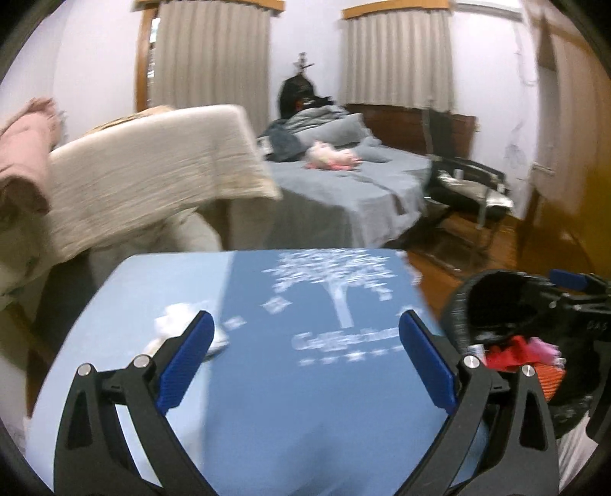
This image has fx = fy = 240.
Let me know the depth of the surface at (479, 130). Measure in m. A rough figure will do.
1.75
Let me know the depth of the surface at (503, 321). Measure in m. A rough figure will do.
0.35
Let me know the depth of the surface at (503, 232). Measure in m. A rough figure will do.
1.76
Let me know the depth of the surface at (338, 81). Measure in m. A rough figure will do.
2.73
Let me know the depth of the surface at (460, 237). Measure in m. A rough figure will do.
1.59
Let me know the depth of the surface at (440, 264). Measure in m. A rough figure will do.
1.27
